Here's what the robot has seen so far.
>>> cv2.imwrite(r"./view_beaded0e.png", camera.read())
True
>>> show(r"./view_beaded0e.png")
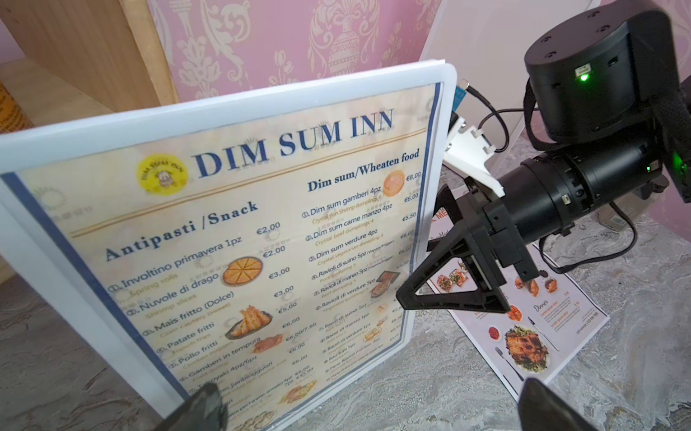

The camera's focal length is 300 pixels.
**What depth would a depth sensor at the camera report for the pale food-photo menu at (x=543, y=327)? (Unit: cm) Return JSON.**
{"answer_cm": 40}

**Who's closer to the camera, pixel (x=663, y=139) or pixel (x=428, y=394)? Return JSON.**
{"answer": "pixel (x=663, y=139)"}

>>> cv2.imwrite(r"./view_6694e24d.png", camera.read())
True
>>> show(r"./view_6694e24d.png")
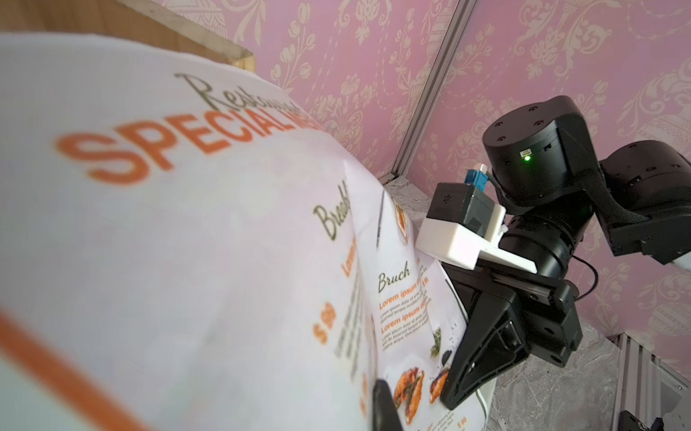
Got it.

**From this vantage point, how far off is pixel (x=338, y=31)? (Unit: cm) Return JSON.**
{"answer_cm": 48}

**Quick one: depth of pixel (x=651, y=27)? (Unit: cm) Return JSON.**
{"answer_cm": 50}

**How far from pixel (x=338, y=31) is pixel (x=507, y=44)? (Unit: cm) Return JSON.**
{"answer_cm": 43}

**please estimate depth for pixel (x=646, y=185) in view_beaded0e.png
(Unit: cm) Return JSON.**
{"answer_cm": 20}

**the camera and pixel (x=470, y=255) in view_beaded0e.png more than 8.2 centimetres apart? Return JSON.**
{"answer": true}

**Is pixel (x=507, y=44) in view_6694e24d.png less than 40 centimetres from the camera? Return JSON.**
{"answer": false}

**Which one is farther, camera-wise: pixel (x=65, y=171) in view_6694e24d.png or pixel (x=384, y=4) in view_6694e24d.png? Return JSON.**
{"answer": "pixel (x=384, y=4) in view_6694e24d.png"}

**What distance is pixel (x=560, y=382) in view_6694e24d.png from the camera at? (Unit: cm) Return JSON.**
{"answer_cm": 58}

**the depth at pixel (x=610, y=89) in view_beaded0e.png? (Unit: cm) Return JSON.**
{"answer_cm": 17}

